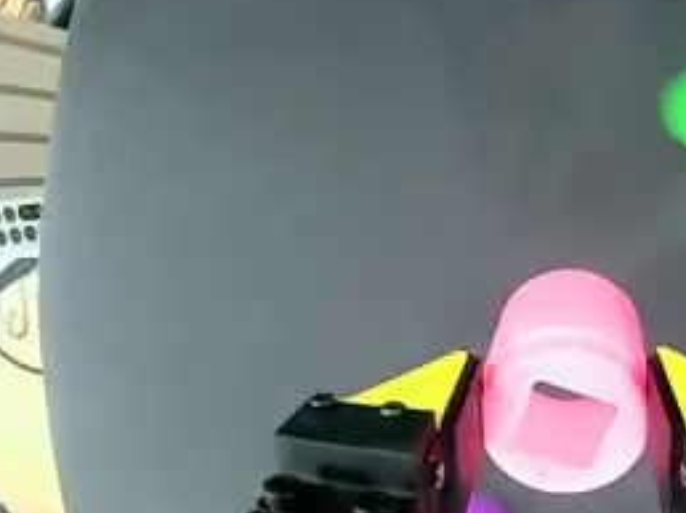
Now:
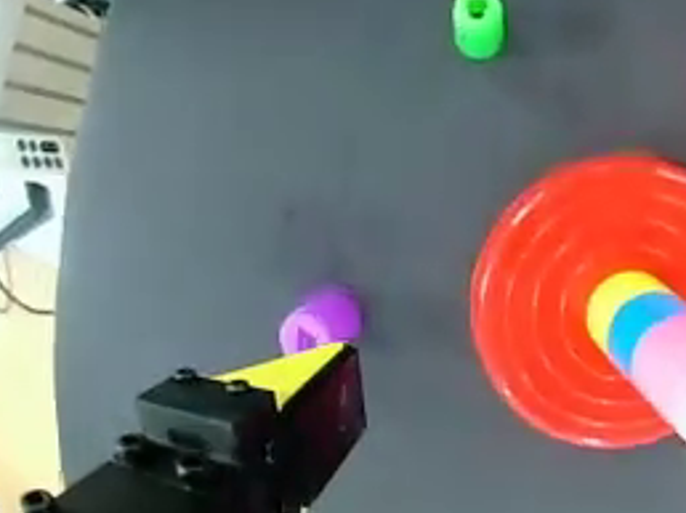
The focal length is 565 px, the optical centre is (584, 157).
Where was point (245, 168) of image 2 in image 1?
[302, 325]
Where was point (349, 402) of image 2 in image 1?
on the gripper
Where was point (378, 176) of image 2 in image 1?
hidden
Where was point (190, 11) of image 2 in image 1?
[180, 55]
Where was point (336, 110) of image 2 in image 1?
[456, 236]
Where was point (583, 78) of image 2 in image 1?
out of view
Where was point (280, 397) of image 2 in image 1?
on the gripper
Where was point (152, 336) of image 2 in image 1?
out of view
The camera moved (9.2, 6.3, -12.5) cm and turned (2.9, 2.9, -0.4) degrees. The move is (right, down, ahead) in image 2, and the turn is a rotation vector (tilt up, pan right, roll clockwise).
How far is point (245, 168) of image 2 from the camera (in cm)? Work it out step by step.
Same point in image 1: (302, 325)
Lens distortion: too large to triangulate
Depth ≈ 29.8 cm
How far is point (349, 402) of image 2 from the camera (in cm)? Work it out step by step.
Same point in image 1: it moves with the camera, so can't triangulate
Depth ≈ 11.0 cm
